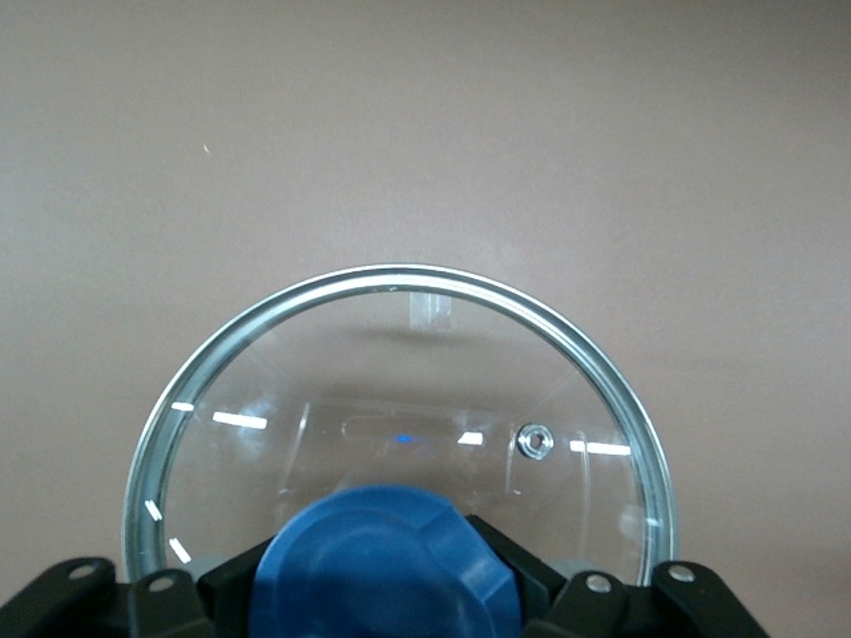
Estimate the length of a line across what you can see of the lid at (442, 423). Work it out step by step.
Actual span ≈ 16.8 cm
Edge pixels: (149, 421), (650, 425)
Span in pixels = sqrt((650 - 149)^2 + (425 - 421)^2) = 501 px
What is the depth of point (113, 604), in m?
0.101
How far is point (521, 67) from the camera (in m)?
0.301
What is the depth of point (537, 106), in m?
0.301
